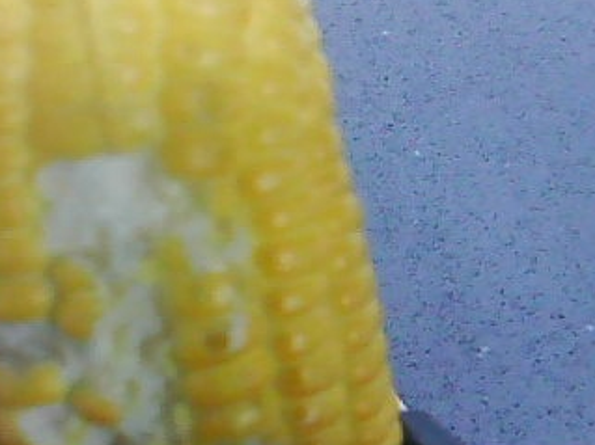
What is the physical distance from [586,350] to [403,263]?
9.4 cm

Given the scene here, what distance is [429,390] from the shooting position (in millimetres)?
437

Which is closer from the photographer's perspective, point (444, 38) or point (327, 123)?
point (327, 123)

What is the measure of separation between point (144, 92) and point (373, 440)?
4.4 cm

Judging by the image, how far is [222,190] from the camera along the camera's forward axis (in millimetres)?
88

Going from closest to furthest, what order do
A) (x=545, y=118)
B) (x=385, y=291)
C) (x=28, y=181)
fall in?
(x=28, y=181) < (x=385, y=291) < (x=545, y=118)

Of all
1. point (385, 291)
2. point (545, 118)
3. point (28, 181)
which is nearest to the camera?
point (28, 181)

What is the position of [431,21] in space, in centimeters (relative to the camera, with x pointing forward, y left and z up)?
(56.3, -7.8, 11.9)

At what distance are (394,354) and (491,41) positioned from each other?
21.3cm

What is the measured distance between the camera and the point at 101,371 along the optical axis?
0.290 ft

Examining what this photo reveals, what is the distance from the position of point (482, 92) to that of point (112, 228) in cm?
47.1

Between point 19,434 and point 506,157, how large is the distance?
17.70 inches

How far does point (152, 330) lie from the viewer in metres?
0.089

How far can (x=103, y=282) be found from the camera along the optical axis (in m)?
0.087

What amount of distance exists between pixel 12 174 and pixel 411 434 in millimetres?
54

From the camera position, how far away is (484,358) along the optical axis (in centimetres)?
44.8

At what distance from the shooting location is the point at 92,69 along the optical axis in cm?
8.3

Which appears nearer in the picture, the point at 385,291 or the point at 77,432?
the point at 77,432

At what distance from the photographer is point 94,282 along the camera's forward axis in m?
0.087

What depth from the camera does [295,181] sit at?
0.297 ft

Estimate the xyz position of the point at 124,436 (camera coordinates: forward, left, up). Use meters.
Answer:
(0.090, 0.017, -0.021)

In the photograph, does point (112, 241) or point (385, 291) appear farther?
point (385, 291)

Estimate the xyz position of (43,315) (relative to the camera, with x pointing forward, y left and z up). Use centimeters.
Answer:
(8.6, 2.4, -0.9)
